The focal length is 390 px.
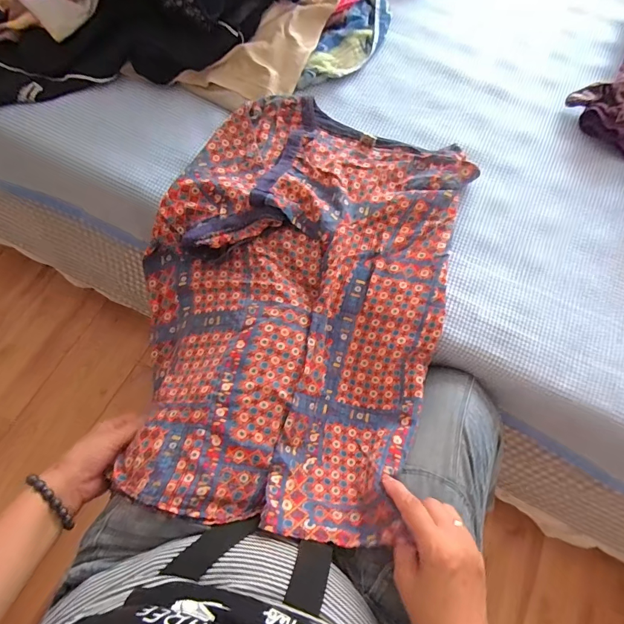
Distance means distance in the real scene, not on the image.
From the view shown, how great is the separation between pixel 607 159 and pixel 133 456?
29.73 inches

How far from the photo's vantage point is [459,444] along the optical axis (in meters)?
0.434

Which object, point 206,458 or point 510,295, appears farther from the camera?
point 510,295

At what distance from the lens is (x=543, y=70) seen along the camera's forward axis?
66.0 centimetres

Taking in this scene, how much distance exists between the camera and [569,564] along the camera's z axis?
2.674 feet

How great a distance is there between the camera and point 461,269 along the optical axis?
52.5cm

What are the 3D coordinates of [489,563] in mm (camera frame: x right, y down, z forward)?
(367, 523, 803)

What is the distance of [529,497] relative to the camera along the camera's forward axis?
654 mm

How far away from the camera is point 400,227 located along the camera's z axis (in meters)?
0.511

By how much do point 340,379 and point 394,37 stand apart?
1.778 ft

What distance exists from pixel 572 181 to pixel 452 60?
0.886ft

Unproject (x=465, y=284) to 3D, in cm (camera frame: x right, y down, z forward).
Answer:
(19.9, -3.5, 52.1)

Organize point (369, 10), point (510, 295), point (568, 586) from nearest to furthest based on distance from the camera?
point (510, 295)
point (369, 10)
point (568, 586)

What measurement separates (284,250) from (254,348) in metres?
0.137

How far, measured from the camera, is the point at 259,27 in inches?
22.77

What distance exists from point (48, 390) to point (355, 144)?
850 millimetres

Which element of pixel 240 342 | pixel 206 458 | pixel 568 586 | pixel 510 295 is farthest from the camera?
pixel 568 586

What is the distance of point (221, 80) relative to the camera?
56.7cm

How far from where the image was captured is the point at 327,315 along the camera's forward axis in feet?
1.568

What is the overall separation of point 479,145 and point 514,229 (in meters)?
0.141

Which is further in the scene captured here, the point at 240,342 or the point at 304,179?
the point at 304,179

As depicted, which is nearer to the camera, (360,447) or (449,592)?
(449,592)

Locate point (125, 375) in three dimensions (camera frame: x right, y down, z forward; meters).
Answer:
(-0.447, 0.153, 0.907)
